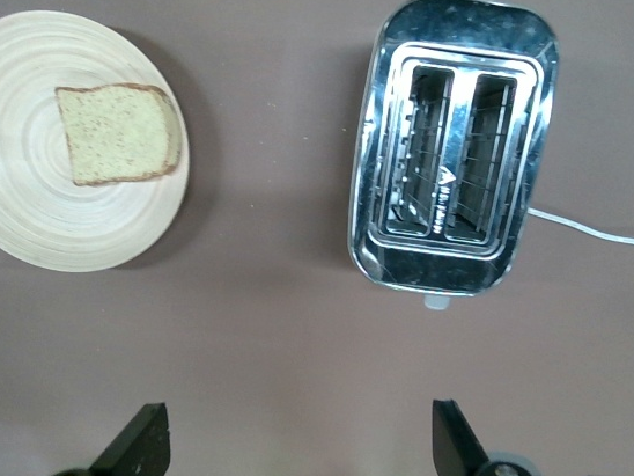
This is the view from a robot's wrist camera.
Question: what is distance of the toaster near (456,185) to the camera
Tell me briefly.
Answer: The depth of the toaster near (456,185) is 382 mm.

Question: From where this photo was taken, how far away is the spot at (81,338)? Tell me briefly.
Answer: The scene depth at the spot at (81,338) is 635 mm.

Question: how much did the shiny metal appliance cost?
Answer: can't tell from the photo

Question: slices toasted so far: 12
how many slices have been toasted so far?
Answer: 12 slices

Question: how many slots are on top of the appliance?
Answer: two

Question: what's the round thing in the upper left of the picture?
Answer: a plate

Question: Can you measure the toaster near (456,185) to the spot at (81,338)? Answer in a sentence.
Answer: The spot at (81,338) lies at a distance from the toaster near (456,185) of about 550 mm.

